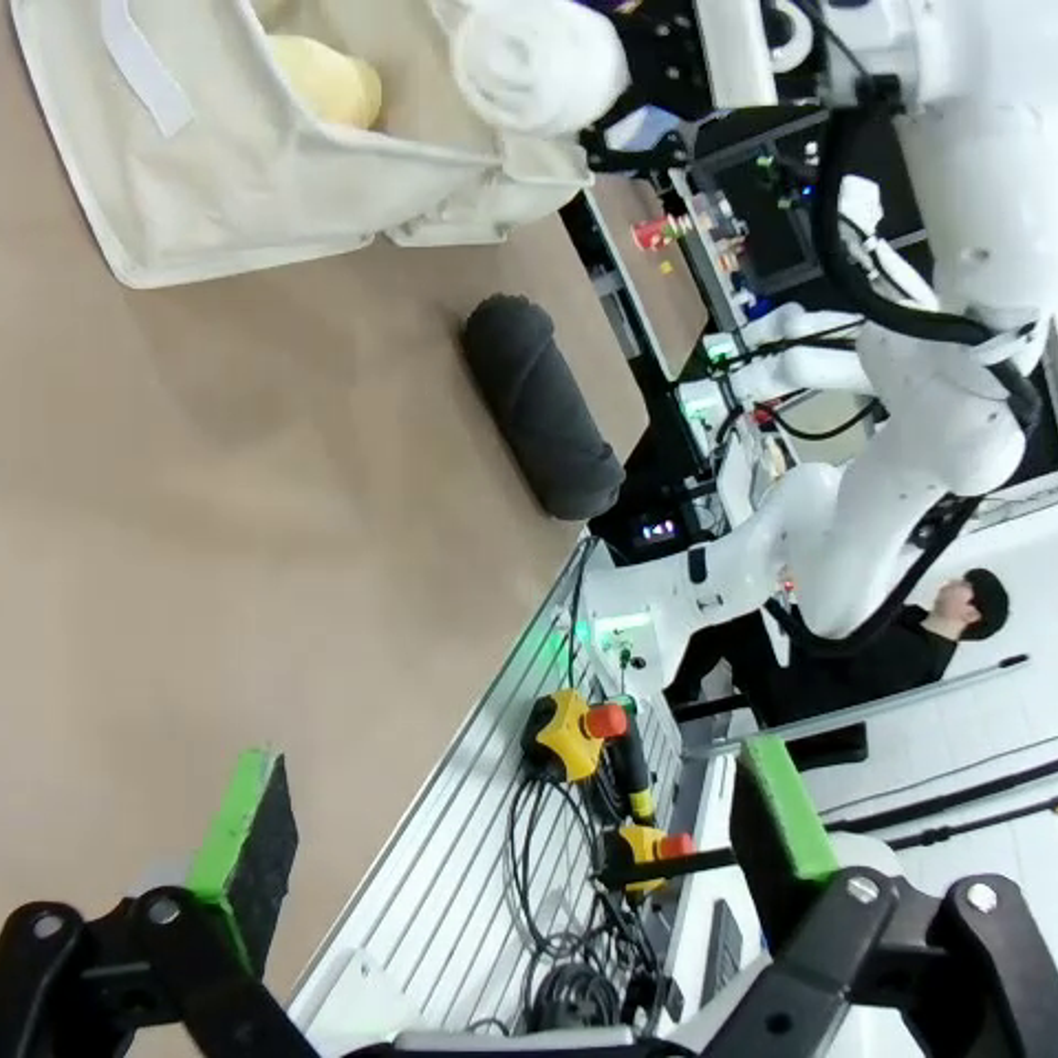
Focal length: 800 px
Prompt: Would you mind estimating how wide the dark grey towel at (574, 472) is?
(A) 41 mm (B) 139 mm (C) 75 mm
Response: C

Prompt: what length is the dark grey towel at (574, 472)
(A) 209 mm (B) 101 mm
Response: A

